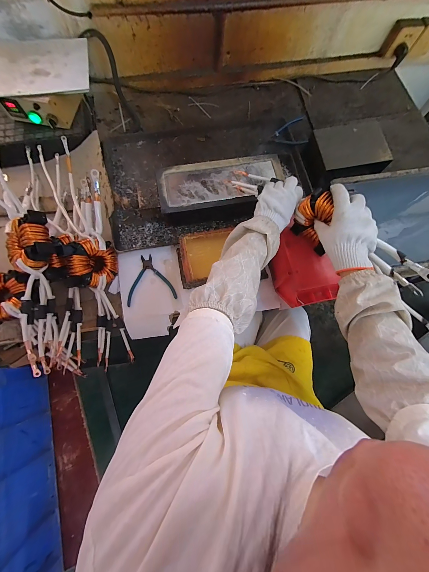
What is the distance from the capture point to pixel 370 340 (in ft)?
1.180

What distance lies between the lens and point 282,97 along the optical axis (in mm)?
826

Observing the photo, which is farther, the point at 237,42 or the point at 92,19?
the point at 237,42

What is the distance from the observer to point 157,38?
0.708 meters

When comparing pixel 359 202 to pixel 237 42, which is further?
pixel 237 42

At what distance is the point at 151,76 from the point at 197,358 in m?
1.004

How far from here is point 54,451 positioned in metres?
0.606

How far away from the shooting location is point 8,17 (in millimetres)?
627

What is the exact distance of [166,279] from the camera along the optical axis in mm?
615

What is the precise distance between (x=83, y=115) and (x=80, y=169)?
0.669 ft

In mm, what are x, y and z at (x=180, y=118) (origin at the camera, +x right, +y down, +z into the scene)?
(-118, -575, 784)

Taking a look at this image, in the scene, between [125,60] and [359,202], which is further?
[125,60]

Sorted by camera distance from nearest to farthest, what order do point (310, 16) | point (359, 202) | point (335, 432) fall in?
point (335, 432), point (359, 202), point (310, 16)

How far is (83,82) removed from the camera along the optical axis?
2.045ft

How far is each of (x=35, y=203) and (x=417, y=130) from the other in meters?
1.295

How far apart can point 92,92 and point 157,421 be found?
104.4cm

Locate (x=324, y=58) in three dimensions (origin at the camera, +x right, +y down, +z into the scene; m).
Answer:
(0.396, -0.825, 0.827)

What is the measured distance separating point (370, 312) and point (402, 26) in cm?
106.9

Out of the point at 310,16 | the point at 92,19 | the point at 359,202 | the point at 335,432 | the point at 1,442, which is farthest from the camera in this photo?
the point at 310,16

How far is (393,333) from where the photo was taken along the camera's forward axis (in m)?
0.344

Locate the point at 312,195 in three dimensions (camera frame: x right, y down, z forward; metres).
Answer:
(0.189, -0.175, 0.440)

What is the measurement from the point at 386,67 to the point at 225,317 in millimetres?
1192

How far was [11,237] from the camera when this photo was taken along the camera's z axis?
51.2 cm
